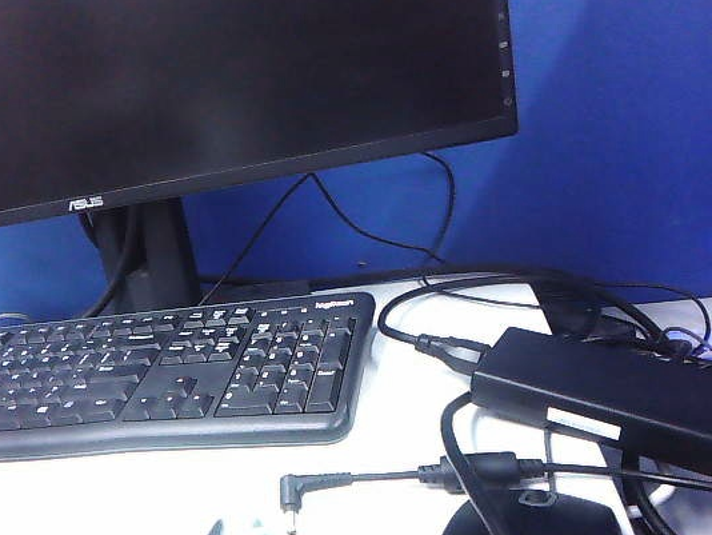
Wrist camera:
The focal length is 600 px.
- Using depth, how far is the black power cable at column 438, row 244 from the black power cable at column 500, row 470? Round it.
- It comes to 13 inches.
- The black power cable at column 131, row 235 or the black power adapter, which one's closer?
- The black power adapter, it seems.
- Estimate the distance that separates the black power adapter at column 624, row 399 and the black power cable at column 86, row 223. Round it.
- About 17 inches apart.
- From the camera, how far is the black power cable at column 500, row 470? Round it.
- Approximately 11 inches.
